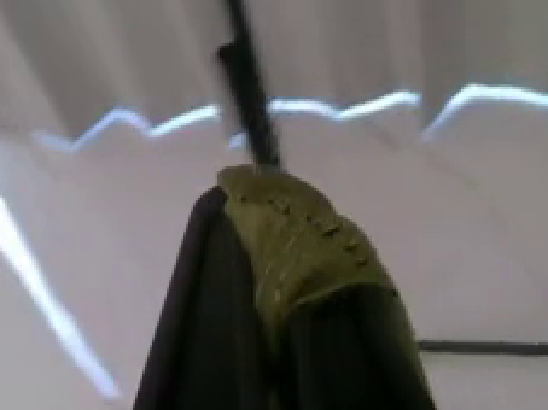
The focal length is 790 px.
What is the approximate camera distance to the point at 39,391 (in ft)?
4.641

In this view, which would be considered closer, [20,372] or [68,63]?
[20,372]

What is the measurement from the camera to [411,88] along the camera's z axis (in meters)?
1.601

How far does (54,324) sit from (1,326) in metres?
0.116

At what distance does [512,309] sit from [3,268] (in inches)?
39.39

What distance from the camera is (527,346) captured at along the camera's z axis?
132.3 cm

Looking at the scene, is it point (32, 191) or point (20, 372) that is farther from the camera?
point (32, 191)

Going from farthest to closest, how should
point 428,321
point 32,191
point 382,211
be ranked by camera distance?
point 32,191 > point 382,211 > point 428,321

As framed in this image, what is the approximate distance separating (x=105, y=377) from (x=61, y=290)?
229 mm

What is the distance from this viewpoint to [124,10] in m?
1.557

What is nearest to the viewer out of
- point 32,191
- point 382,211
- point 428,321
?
point 428,321

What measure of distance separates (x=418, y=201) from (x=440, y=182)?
6.1 cm

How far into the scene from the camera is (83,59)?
169.7cm

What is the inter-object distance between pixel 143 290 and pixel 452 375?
1.938ft

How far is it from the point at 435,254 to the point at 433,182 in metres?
0.167

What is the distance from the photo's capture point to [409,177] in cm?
158.0

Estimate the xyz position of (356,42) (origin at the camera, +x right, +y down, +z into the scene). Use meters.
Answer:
(0.158, -0.319, 1.571)

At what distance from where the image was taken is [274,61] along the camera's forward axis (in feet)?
5.329

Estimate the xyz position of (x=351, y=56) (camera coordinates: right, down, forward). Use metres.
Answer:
(0.151, -0.297, 1.602)

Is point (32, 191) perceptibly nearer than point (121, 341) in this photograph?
No

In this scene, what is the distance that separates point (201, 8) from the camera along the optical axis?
1510 millimetres

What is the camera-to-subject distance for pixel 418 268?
4.765 ft

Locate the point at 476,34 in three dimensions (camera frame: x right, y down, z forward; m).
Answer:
(0.382, -0.324, 1.550)
